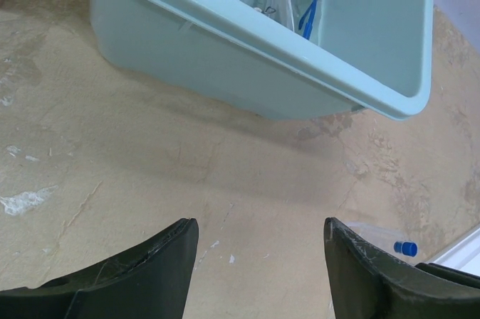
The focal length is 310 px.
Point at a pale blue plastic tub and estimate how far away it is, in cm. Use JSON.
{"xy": [205, 44], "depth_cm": 15.9}
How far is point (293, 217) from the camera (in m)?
0.316
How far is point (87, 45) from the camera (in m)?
0.217
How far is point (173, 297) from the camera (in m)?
0.111
